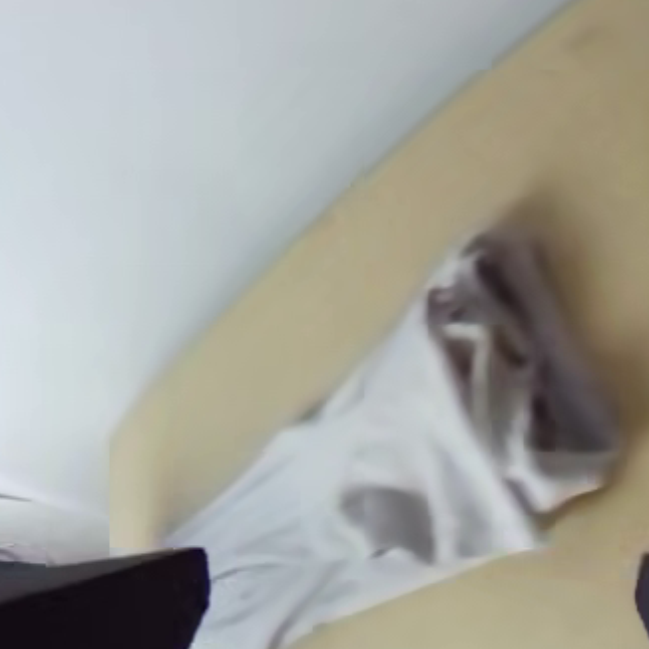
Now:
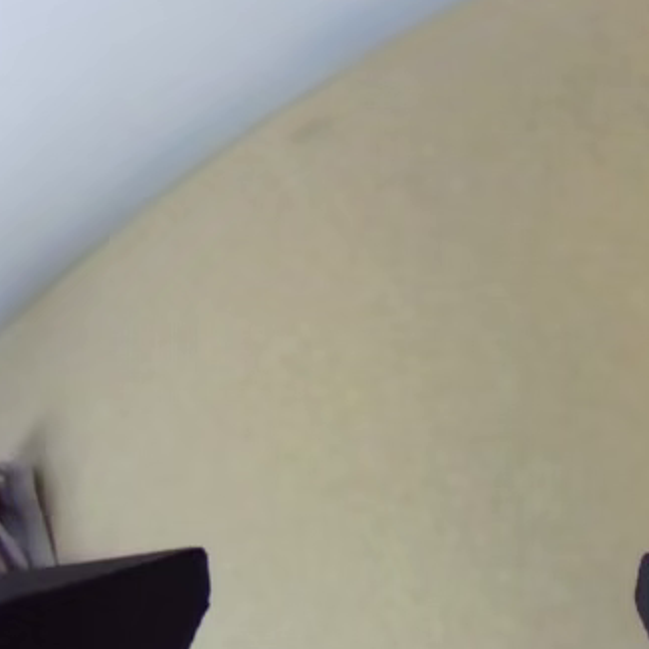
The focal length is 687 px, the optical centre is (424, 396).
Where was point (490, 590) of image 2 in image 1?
out of view
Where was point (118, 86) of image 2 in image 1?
[369, 13]
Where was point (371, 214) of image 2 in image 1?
out of view
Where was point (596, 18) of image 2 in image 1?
out of view
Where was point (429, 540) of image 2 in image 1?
out of view
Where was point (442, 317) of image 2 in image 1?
out of view
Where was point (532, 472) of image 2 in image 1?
out of view
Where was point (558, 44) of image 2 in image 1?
out of view
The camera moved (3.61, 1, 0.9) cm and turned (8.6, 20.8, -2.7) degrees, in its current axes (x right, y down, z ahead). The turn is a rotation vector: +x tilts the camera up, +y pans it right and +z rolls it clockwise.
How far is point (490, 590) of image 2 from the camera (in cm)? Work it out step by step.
Match in image 1: out of view, so can't triangulate
Estimated depth ~ 31.0 cm
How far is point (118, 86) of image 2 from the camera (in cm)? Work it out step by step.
Match in image 1: (369, 13)
Lens distortion: too large to triangulate
Estimated depth ~ 44.8 cm
